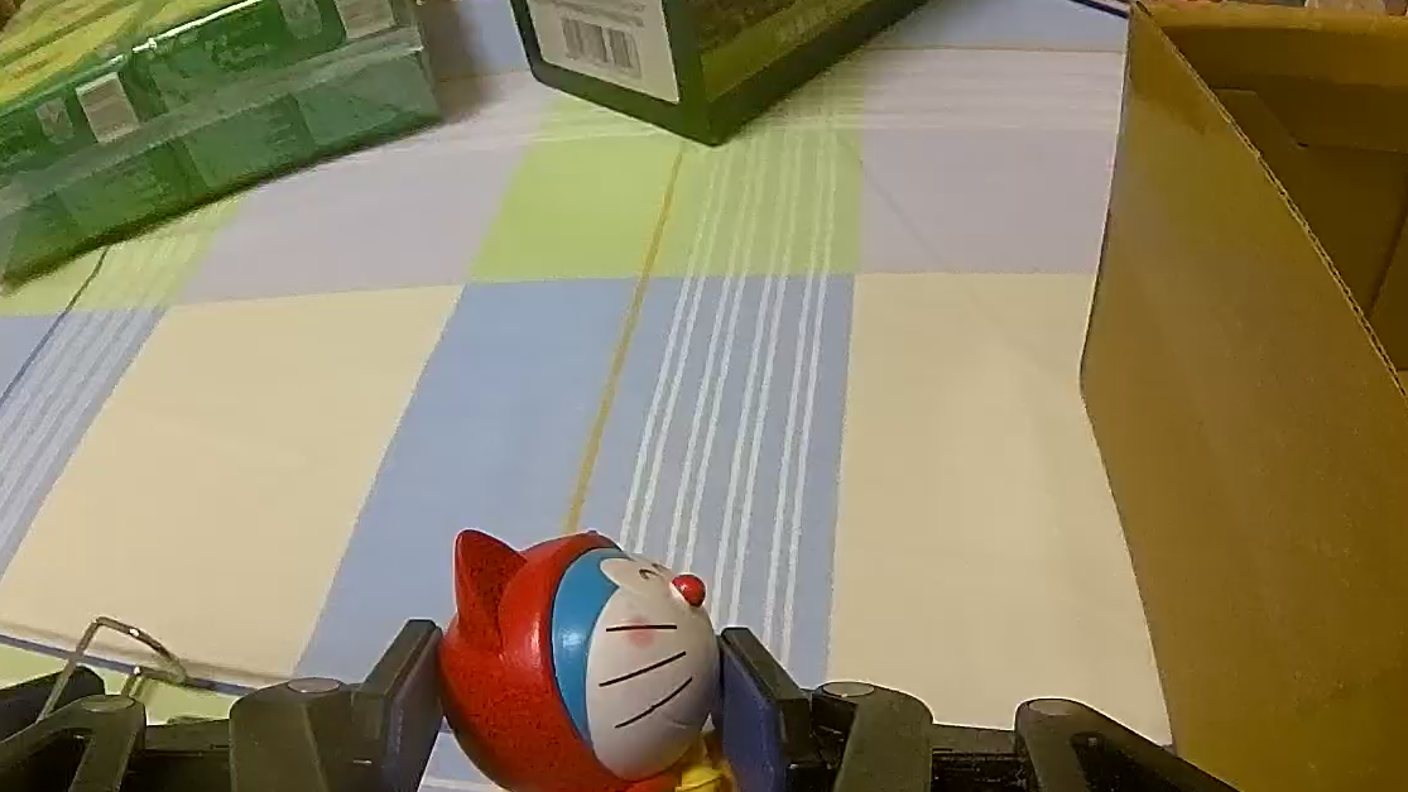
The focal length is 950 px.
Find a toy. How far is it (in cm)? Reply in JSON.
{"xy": [577, 654], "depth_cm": 11.7}
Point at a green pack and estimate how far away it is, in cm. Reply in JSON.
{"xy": [248, 44], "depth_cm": 39.2}
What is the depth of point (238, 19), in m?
0.384
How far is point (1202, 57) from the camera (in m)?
0.174
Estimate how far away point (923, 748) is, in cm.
8.1
